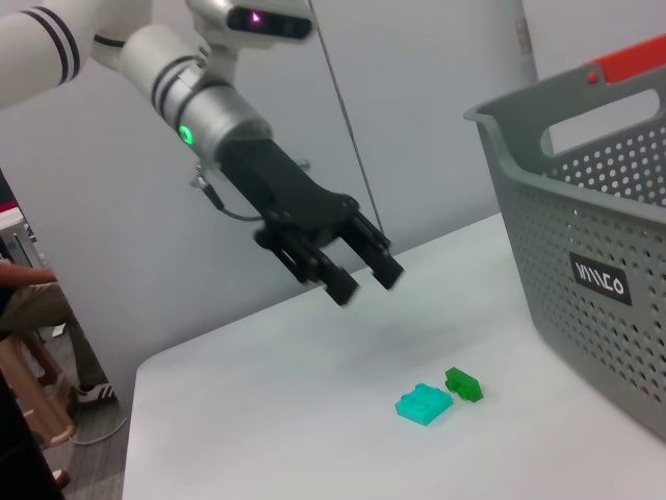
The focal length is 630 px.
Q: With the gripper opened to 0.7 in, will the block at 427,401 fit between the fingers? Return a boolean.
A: false
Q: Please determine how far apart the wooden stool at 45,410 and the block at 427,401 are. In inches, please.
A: 93.7 in
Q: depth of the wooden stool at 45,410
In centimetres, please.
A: 247.4 cm
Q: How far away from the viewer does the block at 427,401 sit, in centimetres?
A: 48.8 cm
